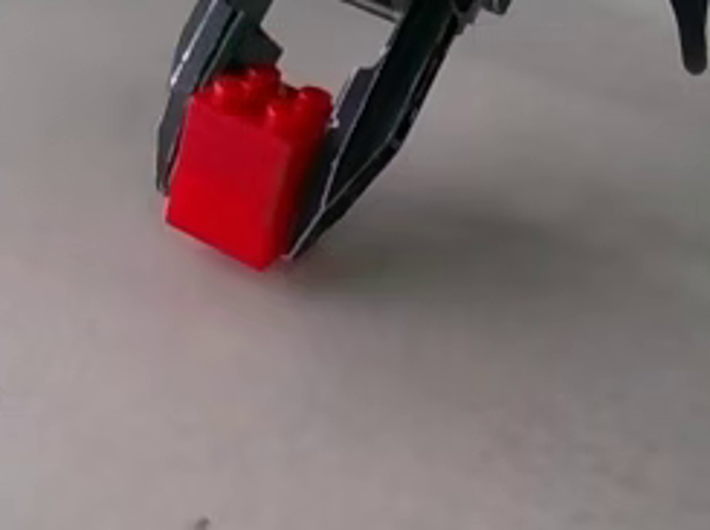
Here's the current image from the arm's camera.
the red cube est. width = 1.3 in
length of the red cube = 1.9 in
